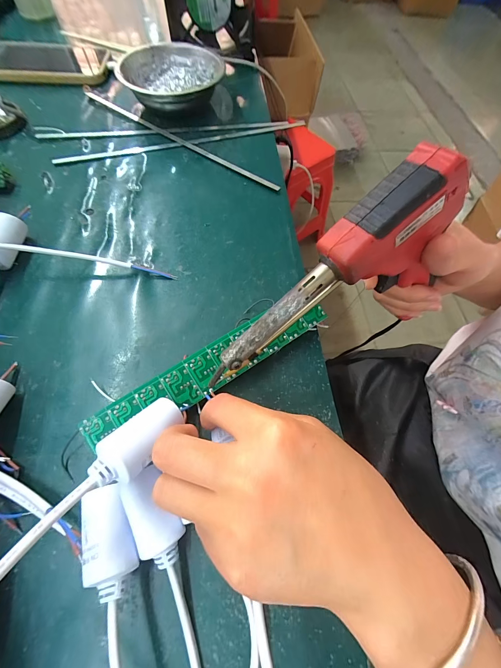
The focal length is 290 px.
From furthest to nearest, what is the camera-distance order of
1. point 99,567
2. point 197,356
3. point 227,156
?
1. point 227,156
2. point 197,356
3. point 99,567

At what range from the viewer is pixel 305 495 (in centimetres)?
11.3

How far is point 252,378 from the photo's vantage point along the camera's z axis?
0.217 meters

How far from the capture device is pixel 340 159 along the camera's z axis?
1.424 meters

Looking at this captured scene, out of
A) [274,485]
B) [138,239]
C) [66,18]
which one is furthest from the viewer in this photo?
[66,18]

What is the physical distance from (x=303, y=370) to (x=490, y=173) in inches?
79.11

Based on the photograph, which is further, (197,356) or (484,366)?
(484,366)

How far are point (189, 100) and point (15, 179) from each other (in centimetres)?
21.2

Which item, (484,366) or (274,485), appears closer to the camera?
(274,485)

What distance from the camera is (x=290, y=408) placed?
21.0cm

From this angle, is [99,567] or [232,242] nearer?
[99,567]

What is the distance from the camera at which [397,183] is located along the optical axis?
0.499 ft

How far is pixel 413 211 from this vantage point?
15.0 cm

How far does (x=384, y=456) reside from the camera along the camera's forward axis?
29.9 centimetres

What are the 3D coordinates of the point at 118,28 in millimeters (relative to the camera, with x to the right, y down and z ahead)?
(-668, -1546, 1448)

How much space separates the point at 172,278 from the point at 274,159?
0.193m

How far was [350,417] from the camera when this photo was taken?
0.361m

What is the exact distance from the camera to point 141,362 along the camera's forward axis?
0.220 metres

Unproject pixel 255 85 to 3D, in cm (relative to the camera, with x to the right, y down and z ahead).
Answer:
(0.8, -39.8, 45.8)

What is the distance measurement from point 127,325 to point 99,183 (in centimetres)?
18.4

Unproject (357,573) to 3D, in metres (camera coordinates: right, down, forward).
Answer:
(0.041, 0.093, 0.111)

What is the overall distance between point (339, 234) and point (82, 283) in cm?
21.7
